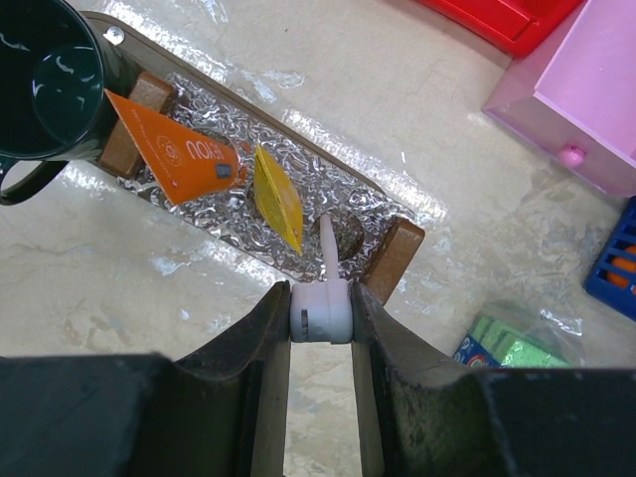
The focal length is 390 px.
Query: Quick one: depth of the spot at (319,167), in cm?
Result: Maybe 24.1 cm.
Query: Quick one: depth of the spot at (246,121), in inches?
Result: Around 9.2 in.
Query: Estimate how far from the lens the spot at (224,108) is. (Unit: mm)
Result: Roughly 230 mm from the viewpoint.
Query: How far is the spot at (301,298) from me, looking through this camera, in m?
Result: 0.137 m or so.
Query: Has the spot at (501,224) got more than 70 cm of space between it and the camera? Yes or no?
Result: No
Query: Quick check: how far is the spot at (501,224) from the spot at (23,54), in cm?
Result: Somewhere around 38.5 cm.
